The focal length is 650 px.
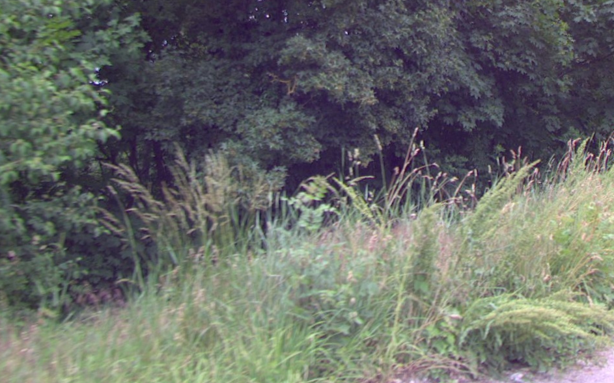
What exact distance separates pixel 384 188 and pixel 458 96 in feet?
6.64

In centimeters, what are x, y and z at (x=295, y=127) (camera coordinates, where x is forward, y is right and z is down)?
(699, -12, -67)

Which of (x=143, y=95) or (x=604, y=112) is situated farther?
(x=604, y=112)

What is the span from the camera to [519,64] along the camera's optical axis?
1073 centimetres

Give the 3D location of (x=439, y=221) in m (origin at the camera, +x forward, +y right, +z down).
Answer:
(10.86, 2.23, 0.47)

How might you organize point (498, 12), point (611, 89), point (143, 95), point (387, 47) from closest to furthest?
1. point (387, 47)
2. point (143, 95)
3. point (498, 12)
4. point (611, 89)

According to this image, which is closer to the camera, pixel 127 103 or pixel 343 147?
pixel 127 103

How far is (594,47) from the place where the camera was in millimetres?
10920

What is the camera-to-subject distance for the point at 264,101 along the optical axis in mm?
8026

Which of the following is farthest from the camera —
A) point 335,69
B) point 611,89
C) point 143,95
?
point 611,89

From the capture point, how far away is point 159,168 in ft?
36.1

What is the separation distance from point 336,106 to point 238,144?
48.8 inches

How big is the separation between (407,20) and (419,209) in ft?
14.9

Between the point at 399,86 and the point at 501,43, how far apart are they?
12.6 ft

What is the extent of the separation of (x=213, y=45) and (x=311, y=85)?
88.6 inches

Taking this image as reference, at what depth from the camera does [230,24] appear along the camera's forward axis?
8300 mm

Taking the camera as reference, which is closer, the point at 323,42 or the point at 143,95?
the point at 323,42

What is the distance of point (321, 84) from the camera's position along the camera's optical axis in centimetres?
639

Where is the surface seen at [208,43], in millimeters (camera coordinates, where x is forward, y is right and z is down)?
(8340, -1270, -1852)

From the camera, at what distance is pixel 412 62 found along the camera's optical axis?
7.56 meters

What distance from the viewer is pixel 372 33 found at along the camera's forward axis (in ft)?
22.9

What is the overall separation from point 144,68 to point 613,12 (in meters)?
7.85

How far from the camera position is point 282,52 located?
6760 millimetres
